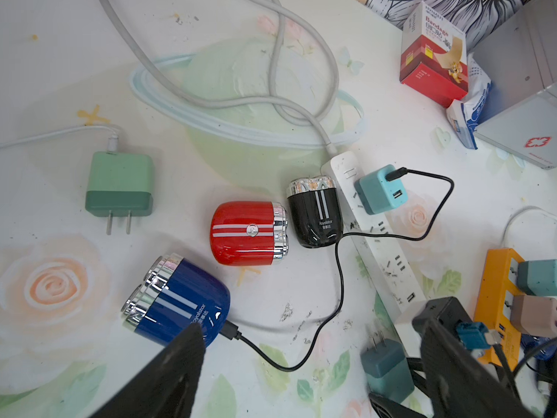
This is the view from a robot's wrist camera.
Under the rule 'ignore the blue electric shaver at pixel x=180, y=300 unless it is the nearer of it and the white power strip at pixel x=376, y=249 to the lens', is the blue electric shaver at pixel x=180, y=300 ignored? No.
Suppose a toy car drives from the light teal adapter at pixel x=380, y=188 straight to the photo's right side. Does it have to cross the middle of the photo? No.
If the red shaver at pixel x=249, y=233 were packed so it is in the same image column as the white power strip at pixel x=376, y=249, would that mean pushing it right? Yes.
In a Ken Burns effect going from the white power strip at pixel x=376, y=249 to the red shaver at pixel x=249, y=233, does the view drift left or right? Left.
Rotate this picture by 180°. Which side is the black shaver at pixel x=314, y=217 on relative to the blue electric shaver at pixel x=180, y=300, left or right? Left.
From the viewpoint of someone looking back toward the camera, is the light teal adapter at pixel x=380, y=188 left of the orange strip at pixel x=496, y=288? No.
